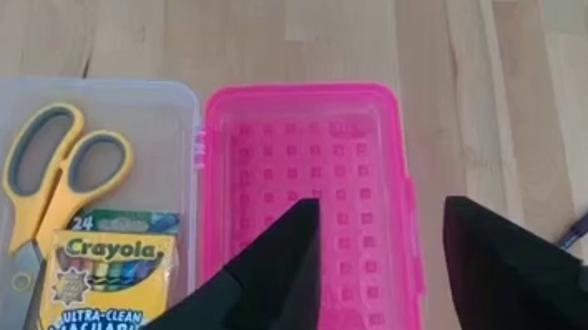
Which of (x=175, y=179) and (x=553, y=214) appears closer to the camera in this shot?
(x=175, y=179)

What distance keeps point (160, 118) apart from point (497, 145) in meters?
0.266

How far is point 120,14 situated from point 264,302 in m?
0.389

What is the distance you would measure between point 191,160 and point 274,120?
0.073 meters

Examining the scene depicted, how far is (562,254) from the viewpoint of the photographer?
0.246ft

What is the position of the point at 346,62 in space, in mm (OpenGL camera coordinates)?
(43, 84, -430)

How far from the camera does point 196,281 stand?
340 mm

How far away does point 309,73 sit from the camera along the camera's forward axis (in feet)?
1.385

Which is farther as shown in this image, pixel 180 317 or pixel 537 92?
pixel 537 92

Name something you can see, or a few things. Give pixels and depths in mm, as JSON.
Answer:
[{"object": "crayon box", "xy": [108, 277], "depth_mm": 327}]

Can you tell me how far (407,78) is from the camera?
435mm

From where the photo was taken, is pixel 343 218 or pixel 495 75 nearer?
pixel 343 218

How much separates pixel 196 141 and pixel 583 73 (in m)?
0.349

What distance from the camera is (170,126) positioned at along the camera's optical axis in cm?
39.0

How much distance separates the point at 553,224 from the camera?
42.0 centimetres

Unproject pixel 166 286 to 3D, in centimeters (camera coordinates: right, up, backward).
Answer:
(-7.5, -7.2, -33.0)

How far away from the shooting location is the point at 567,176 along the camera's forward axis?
0.434 m

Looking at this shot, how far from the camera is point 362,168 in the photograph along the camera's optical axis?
0.390 meters
